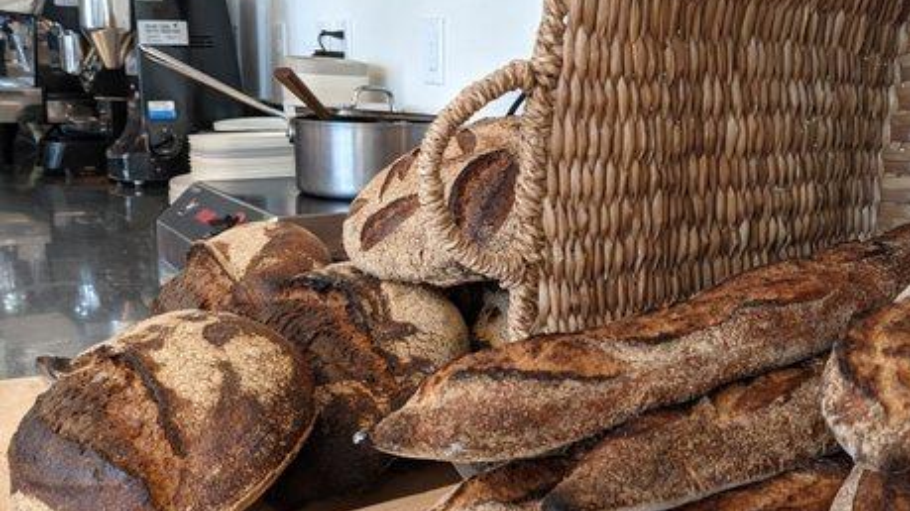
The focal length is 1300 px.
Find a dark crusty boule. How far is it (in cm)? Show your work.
Location: (357, 367)
Endpoints: (316, 498), (385, 282)
Apparent size = sqrt((385 - 316)^2 + (498 - 282)^2) = 227 px
True size ≈ 19.7 cm
Depth = focal length * true size / apparent size = 1300 * 19.7 / 227 = 112.8 cm
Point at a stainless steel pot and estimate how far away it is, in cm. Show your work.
Location: (351, 149)
Endpoints: (298, 169), (433, 119)
Apparent size = sqrt((433 - 298)^2 + (169 - 119)^2) = 144 px
True size ≈ 20.8 cm
Depth = focal length * true size / apparent size = 1300 * 20.8 / 144 = 187.8 cm
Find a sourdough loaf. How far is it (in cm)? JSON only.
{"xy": [661, 351], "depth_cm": 89.1}
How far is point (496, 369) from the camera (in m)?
0.870
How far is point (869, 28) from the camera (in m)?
1.251
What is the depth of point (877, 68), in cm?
128.7
